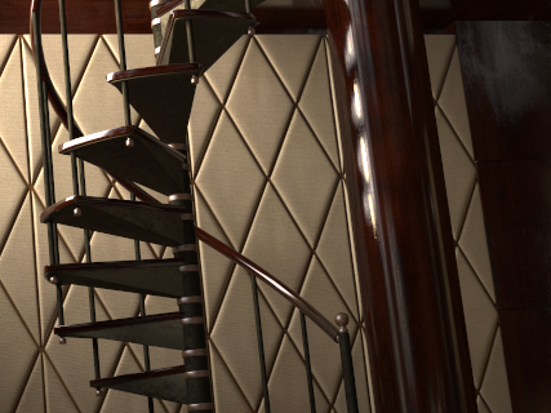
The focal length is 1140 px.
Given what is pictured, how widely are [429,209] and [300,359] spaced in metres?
1.02

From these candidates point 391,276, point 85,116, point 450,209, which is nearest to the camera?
point 391,276

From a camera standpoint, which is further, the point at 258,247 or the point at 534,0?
the point at 534,0

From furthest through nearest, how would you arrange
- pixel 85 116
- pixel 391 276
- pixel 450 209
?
pixel 450 209 → pixel 85 116 → pixel 391 276

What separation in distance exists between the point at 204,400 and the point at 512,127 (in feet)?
6.42

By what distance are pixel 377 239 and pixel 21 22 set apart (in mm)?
1731

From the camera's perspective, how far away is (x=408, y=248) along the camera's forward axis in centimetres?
347

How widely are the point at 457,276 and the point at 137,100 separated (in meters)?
1.12

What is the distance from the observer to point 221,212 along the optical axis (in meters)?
4.31

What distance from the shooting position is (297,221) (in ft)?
14.4

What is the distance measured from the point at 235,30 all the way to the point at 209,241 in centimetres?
89

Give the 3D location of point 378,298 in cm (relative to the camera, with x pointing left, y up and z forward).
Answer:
(-31, -28, 349)

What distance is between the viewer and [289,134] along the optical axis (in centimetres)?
446

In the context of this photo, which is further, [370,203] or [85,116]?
[85,116]

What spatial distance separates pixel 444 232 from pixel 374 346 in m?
0.41

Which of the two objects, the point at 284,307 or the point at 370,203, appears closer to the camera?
the point at 370,203

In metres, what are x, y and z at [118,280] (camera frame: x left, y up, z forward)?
(0.49, -0.23, 3.54)

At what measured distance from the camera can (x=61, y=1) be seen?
11.4ft

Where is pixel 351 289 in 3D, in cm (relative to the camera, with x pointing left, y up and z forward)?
(-29, -32, 440)

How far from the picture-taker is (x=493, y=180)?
4.68 metres

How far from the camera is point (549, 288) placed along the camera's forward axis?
465 centimetres

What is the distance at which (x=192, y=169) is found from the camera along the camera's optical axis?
4.32 meters

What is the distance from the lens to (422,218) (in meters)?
3.49
